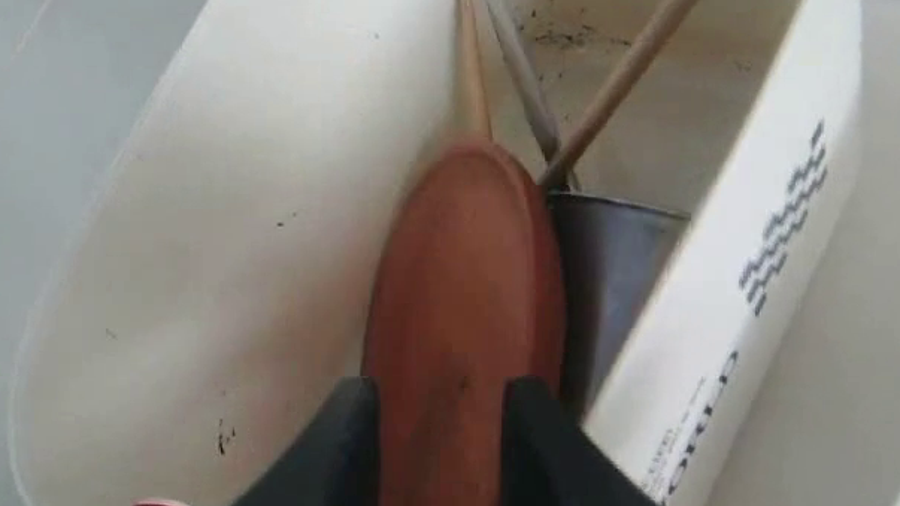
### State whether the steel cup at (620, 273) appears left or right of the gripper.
Right.

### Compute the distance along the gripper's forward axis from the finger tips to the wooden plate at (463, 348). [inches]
4.1 in.

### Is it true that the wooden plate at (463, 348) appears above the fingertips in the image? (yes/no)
Yes.

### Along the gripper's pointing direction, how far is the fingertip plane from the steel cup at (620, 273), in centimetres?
8.9 cm.

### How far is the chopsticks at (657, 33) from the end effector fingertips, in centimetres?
21.6 cm.

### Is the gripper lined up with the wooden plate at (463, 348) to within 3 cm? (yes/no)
No.

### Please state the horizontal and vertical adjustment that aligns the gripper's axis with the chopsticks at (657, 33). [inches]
3.4 in right; 1.7 in up.

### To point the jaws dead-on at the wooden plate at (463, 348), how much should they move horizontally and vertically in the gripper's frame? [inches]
0.3 in right; 1.7 in down.

